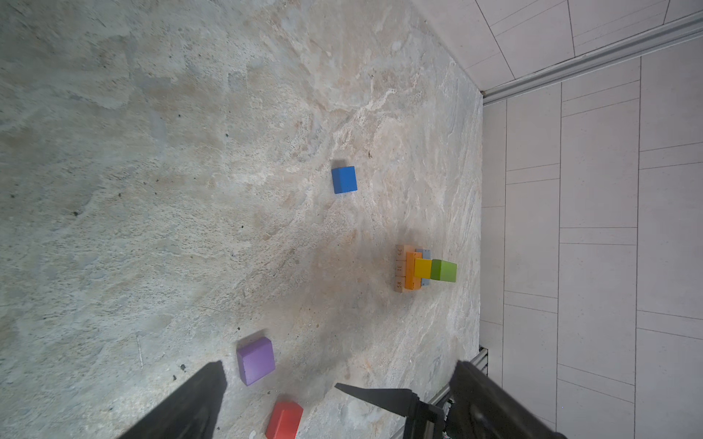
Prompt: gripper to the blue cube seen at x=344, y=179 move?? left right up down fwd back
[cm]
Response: right 0.9 centimeters; up 0.6 centimeters; forward 24.7 centimeters

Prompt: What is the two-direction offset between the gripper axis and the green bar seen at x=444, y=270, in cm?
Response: right 16.8 centimeters; down 13.3 centimeters

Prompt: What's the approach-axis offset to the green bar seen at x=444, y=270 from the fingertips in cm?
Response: about 25.6 centimeters

